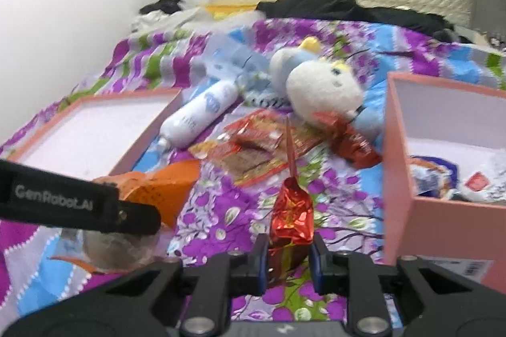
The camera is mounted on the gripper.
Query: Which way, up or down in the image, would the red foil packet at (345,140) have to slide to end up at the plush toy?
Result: up
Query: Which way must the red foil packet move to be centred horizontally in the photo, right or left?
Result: left
